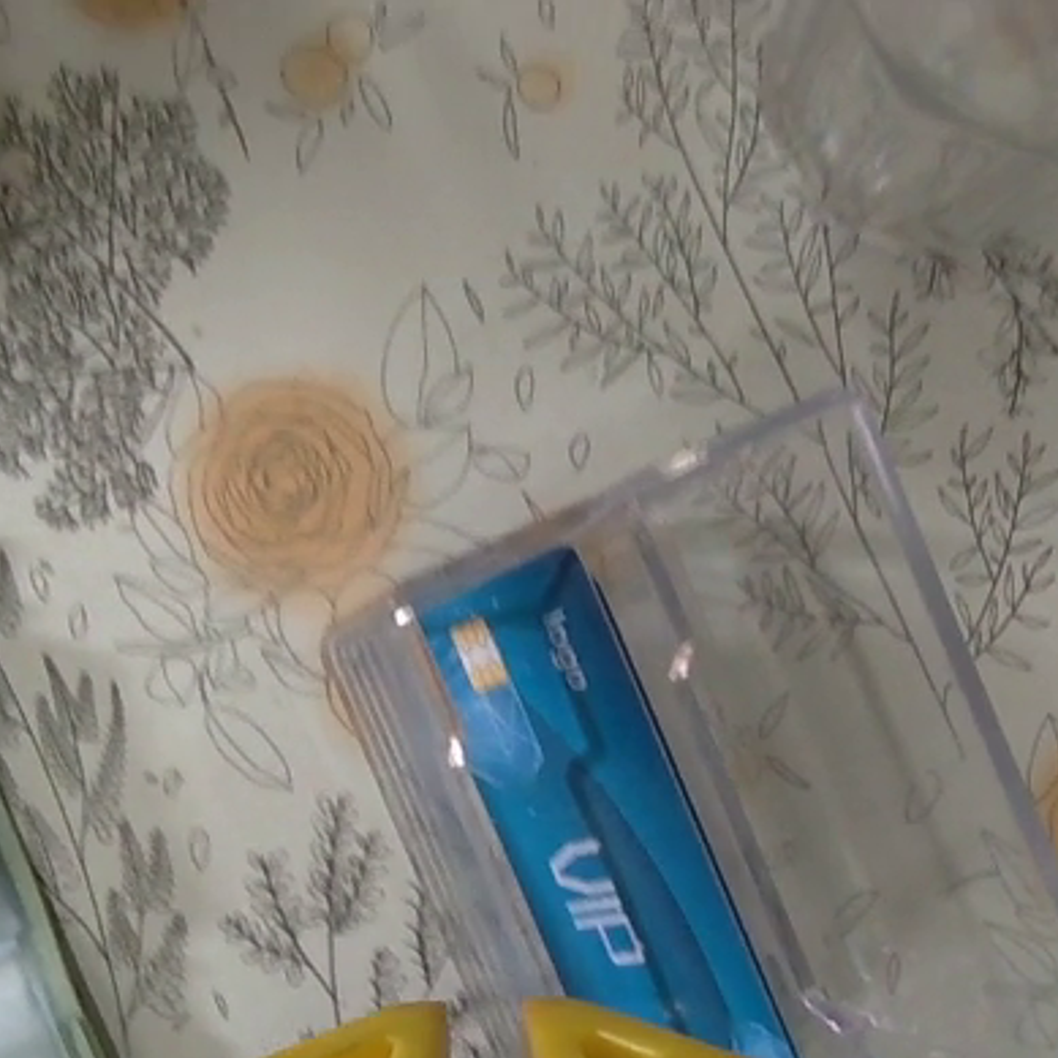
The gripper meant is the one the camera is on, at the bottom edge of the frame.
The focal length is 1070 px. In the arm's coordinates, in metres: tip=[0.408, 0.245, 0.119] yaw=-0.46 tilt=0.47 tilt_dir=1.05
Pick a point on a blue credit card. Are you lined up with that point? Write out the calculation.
Blue credit card: pixel (572, 771)
Where the gripper would land: (465, 854)
Error right in the image: about 0.016 m
Error up in the image: about 0.018 m
Image right, in the arm's axes = (cos(yaw), sin(yaw)) = (cos(-0.46), sin(-0.46)) = (0.896, -0.444)
Image up, in the arm's axes = (-sin(yaw), cos(yaw)) = (0.444, 0.896)
Move = error right * image right + error up * image up = 0.016 * (0.896, -0.444) + 0.018 * (0.444, 0.896) = (0.022, 0.009) m
New position = tip + move = (0.408, 0.245) + (0.022, 0.009) = (0.430, 0.254) m
Distance to move = sqrt(0.022^2 + 0.009^2) = 0.024 m
Lined up (within 0.02 m)? 0.024 >= 0.02, so no
